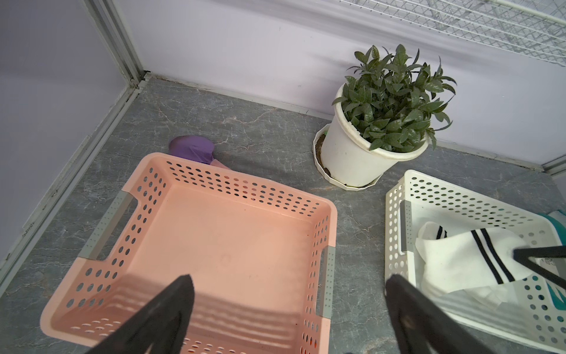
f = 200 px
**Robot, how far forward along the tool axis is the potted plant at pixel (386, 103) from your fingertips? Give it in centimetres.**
Approximately 26.9 centimetres.

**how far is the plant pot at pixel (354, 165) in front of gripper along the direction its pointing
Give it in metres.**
Approximately 0.262 metres.

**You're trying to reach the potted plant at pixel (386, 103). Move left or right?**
Right.

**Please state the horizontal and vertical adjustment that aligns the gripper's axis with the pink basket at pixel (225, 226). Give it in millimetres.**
Left: 104 millimetres, down: 143 millimetres.

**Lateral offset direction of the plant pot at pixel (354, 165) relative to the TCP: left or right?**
Right.

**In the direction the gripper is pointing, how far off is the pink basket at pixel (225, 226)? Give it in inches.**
Approximately 8.1 inches.

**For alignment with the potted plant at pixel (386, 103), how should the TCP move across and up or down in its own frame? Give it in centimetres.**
Right: 16.1 centimetres, up: 3.9 centimetres.

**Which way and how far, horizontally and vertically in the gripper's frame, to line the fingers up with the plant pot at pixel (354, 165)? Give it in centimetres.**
Right: 12.4 centimetres, down: 5.9 centimetres.

